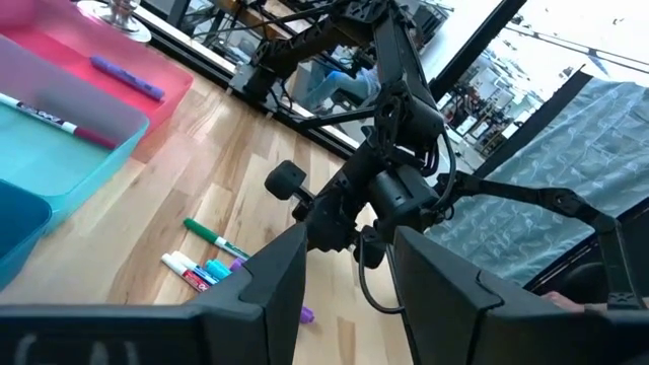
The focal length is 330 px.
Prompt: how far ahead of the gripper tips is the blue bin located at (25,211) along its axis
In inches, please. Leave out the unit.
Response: 5.5

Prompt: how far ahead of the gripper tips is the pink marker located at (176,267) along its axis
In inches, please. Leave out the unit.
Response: 8.2

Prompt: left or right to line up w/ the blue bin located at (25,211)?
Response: left

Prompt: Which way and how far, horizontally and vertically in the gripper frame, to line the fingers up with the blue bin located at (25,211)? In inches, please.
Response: left by 9.9, then down by 2.1

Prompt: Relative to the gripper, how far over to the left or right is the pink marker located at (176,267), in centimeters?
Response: left by 17.5

